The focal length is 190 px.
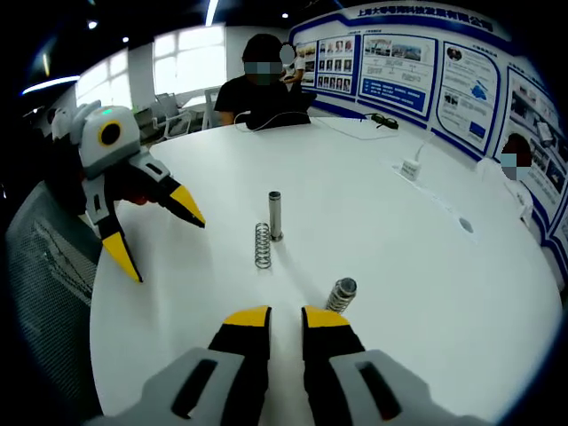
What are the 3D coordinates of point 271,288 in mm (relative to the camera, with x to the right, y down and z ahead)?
(-14, 63, 161)

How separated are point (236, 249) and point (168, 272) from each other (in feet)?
0.267

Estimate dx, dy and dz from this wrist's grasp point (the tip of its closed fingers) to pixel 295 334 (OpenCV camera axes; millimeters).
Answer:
(2, 30, 5)

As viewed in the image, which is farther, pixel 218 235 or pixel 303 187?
pixel 303 187

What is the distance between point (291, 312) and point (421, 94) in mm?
2370

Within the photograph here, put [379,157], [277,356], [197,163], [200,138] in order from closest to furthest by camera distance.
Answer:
[277,356] → [197,163] → [379,157] → [200,138]

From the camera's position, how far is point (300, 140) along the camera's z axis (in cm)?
45.9

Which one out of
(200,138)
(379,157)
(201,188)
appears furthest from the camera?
(200,138)

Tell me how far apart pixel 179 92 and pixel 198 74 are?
0.577 meters

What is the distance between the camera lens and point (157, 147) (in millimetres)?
469

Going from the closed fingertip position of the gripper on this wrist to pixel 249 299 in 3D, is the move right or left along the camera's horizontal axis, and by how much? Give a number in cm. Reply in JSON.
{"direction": "left", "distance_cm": 3.7}

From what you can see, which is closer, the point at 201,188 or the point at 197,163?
the point at 201,188

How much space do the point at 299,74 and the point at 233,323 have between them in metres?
2.604

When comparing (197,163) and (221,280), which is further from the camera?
(197,163)

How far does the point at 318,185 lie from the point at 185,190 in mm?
198

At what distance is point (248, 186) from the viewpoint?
0.285 meters

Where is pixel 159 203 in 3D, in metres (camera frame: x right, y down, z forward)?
(-0.135, -0.017, 0.164)

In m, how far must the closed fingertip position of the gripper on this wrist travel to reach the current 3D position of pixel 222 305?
0.066

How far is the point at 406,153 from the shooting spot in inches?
18.40

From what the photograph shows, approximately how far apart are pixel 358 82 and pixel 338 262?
293.1 cm

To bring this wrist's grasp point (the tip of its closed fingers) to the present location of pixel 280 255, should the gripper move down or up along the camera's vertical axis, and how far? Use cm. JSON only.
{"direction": "up", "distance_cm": 2.5}

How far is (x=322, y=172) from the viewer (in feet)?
1.072

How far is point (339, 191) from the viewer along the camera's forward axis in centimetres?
28.4

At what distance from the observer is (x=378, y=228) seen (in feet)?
0.734

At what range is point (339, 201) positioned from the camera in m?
0.263

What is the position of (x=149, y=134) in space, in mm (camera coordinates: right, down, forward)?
(-3034, -1886, 2986)

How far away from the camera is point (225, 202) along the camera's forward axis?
0.254 metres
